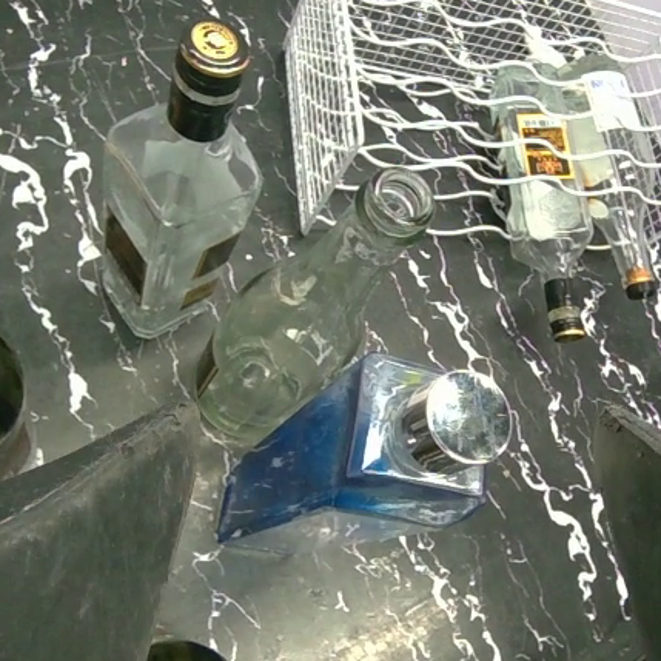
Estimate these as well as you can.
To slide the gold label near (213, 39) to the nearest side edge of the photo, which way should it move, left or right? -> left
Would it be wrong to say the gripper is to the left of the gold label near (213, 39) in the wrist camera image? -> yes
If the bottle near (182, 176) were pushed sideways toward the image's middle, would it go right or left? -> right
Moving sideways, through which edge could the bottle near (182, 176) leave the frame only after the longer trip: left or right? -> right
